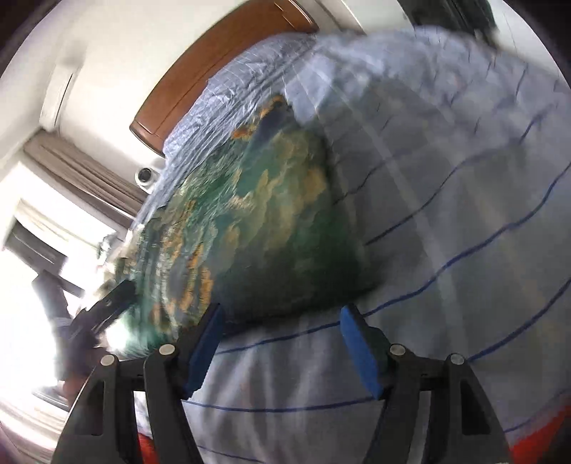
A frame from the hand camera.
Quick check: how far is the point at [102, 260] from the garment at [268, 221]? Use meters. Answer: 2.631
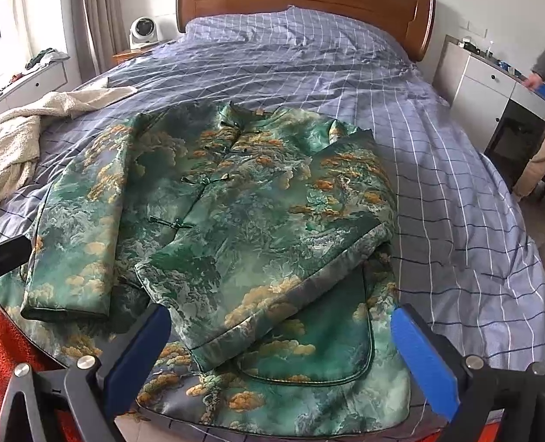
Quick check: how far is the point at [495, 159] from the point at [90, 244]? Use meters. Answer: 2.465
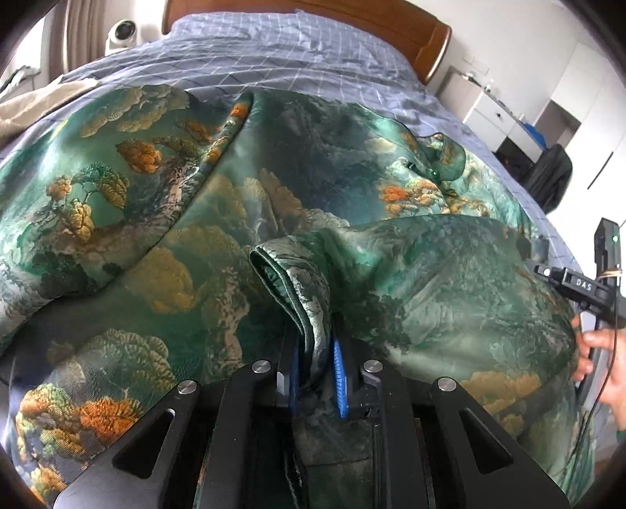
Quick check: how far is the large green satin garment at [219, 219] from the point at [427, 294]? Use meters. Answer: 0.107
